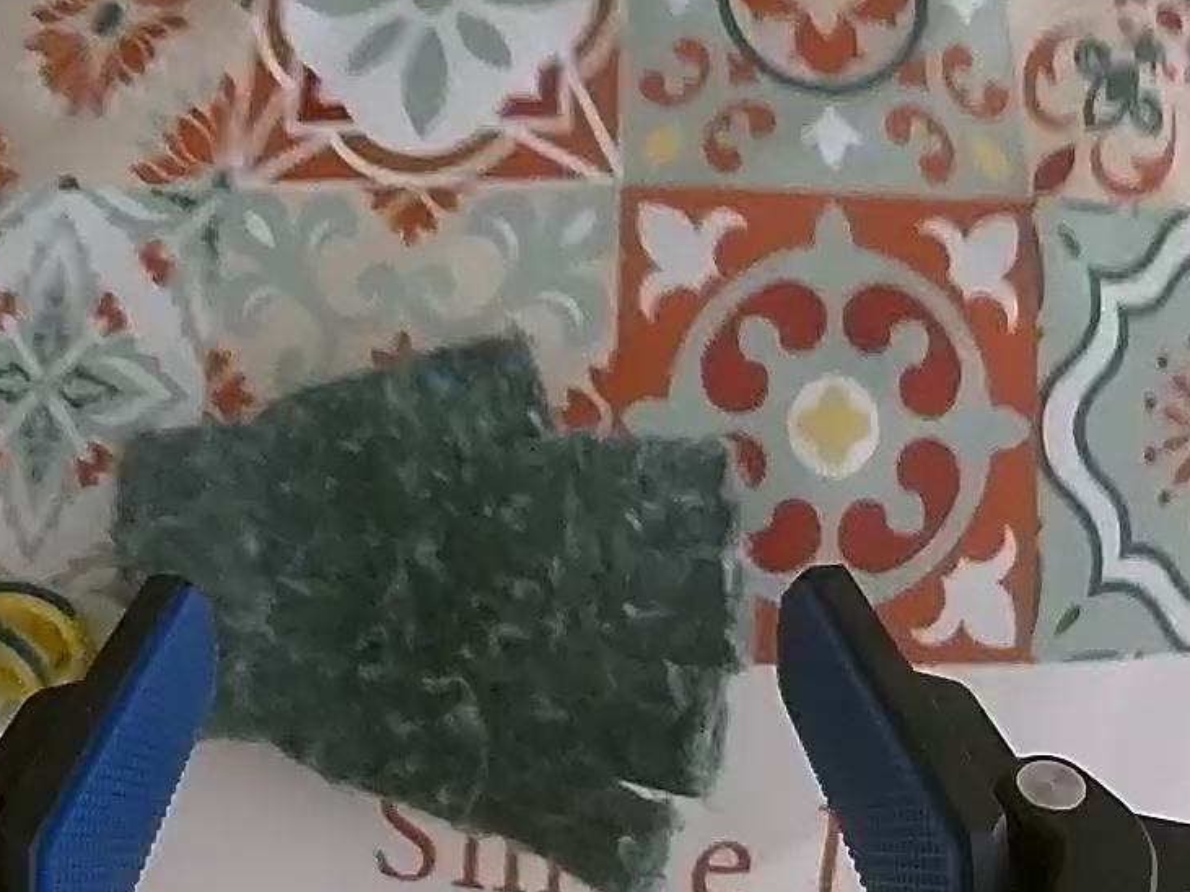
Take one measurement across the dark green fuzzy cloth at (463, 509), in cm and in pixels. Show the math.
Real size: about 9.3 cm
Edges: (346, 786), (530, 351)
Size in pixels = sqrt((530 - 346)^2 + (786 - 351)^2) = 472 px
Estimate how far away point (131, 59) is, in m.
0.247
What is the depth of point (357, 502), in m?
0.191
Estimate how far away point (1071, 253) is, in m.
0.195
